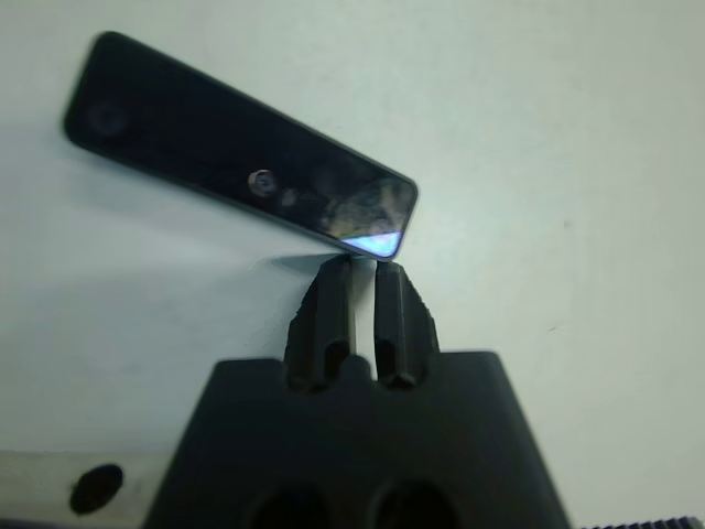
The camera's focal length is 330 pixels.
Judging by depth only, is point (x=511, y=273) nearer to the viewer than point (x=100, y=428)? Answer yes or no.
no

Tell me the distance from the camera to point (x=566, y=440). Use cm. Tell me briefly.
Close to 15.3 centimetres.

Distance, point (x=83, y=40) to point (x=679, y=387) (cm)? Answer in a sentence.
The distance is about 28.4 centimetres.

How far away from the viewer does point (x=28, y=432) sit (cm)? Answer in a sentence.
Point (x=28, y=432) sits about 8.5 centimetres away.

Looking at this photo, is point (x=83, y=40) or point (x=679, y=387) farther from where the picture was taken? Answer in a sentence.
The more distant is point (x=679, y=387).

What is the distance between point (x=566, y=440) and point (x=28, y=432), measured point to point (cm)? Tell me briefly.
Straight line: 20.1 centimetres.

